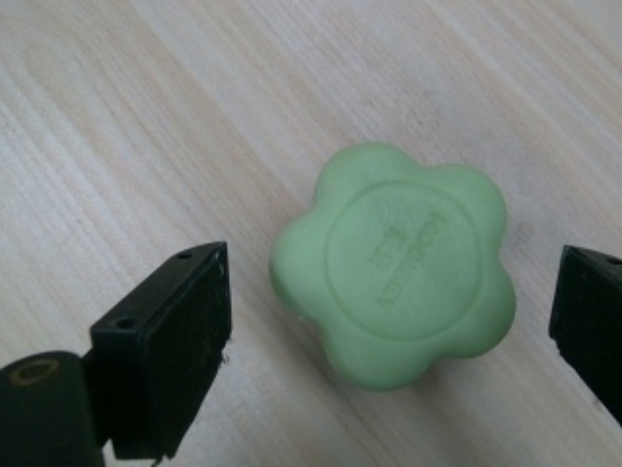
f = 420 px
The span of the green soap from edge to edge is 0.061 metres.
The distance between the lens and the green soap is 0.102 metres.
